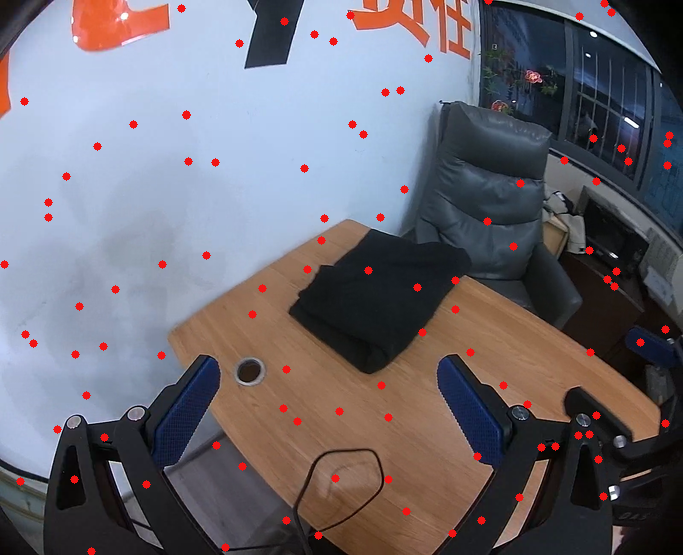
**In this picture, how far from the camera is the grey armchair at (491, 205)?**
0.959m.

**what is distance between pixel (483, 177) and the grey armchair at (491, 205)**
0.128m.

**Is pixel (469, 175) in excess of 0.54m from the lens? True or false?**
True.

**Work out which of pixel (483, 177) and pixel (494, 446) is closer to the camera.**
Pixel (494, 446).

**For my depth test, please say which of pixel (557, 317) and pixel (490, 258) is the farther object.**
Pixel (490, 258).

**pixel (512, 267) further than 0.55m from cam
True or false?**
True.

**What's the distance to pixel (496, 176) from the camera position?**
0.911m.

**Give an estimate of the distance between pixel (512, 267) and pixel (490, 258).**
0.137m.

